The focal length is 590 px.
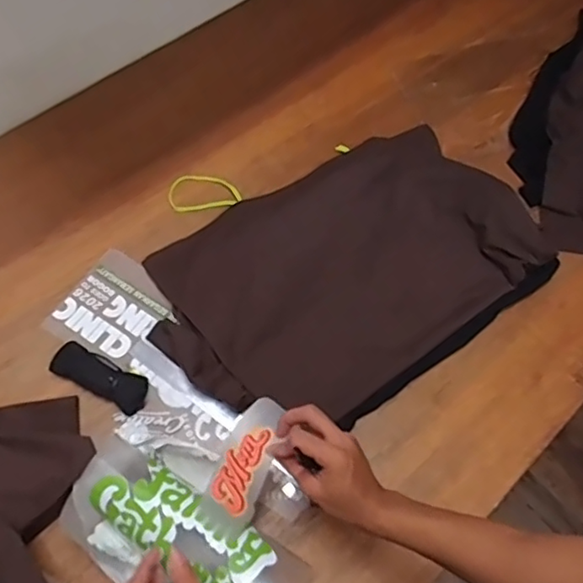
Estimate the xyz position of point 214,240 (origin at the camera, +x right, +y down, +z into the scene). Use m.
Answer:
(-0.115, -0.076, 0.877)

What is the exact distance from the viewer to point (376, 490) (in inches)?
22.65

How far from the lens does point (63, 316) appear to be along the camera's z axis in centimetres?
81.7

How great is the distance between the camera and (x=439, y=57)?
1081 mm

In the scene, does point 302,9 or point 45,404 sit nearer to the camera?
point 45,404

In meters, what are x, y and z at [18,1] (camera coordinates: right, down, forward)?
(-0.451, -0.480, 0.974)

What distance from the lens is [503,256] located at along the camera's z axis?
2.864 ft

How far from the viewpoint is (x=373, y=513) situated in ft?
1.85

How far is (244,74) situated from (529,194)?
523mm

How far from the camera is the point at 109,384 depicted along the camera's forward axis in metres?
0.75

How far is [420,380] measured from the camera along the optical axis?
82.0 centimetres

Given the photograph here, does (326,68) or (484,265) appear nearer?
(484,265)

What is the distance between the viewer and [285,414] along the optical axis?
61.8 centimetres

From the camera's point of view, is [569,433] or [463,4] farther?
[569,433]

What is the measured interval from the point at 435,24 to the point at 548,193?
40.9 cm

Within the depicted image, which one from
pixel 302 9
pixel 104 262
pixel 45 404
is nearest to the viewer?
pixel 45 404

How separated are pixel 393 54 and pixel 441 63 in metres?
0.09

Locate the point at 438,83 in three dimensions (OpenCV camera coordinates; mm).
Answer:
(262, -371, 1050)

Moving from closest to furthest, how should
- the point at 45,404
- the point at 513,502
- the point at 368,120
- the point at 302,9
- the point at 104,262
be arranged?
the point at 45,404
the point at 104,262
the point at 368,120
the point at 302,9
the point at 513,502

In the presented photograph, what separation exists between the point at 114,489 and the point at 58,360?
8.14 inches

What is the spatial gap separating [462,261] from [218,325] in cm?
37.5

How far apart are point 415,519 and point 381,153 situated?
1.944 ft

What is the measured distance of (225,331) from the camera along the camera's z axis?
2.570ft
